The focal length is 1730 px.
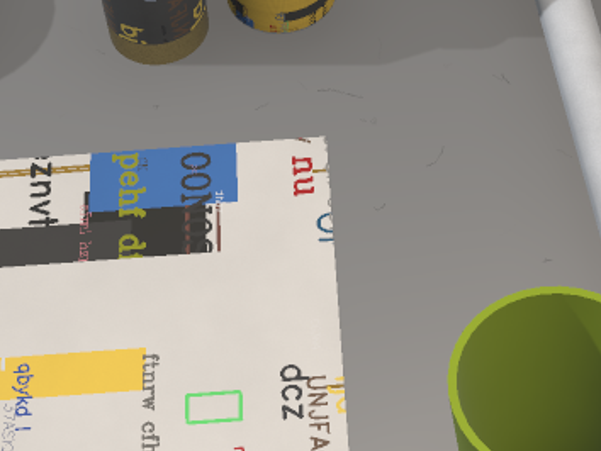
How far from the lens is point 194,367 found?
2.366 ft

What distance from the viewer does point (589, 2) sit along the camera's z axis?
793mm

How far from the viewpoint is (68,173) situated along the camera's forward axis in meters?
0.78

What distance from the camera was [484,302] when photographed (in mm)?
731

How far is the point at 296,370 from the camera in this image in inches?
28.25
